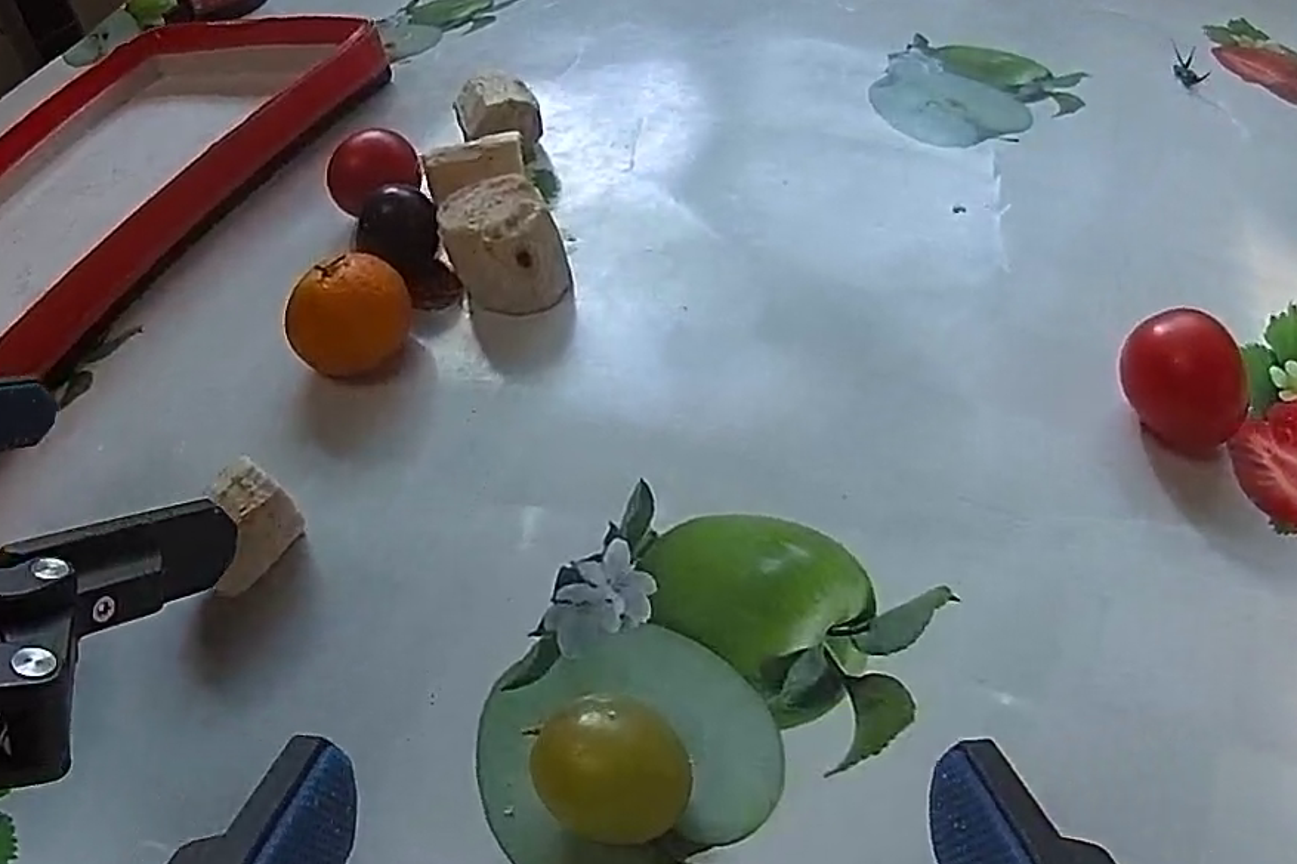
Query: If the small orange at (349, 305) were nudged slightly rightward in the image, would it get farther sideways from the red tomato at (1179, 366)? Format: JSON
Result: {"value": "no"}
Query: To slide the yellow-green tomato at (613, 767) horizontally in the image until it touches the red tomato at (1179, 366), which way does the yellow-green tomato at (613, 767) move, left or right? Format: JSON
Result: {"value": "right"}
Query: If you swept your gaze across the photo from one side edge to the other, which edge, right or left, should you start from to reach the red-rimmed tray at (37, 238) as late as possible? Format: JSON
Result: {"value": "right"}
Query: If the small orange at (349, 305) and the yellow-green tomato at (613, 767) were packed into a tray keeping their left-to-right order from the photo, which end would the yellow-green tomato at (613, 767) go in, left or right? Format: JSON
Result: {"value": "right"}
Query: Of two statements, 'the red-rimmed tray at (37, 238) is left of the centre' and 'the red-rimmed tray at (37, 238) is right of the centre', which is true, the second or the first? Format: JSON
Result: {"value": "the first"}
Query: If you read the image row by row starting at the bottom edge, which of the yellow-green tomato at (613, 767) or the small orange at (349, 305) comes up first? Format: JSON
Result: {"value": "the yellow-green tomato"}
